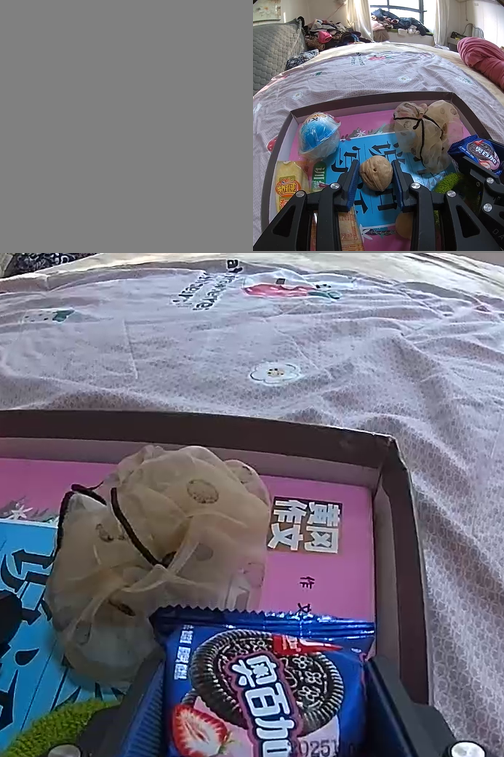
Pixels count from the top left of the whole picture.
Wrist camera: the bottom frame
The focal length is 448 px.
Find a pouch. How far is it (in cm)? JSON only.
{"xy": [157, 553], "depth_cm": 13.7}
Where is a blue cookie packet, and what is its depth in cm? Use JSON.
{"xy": [266, 720], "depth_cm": 10.0}
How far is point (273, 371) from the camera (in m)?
0.289
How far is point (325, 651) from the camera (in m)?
0.116
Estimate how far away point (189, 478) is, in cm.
13.9
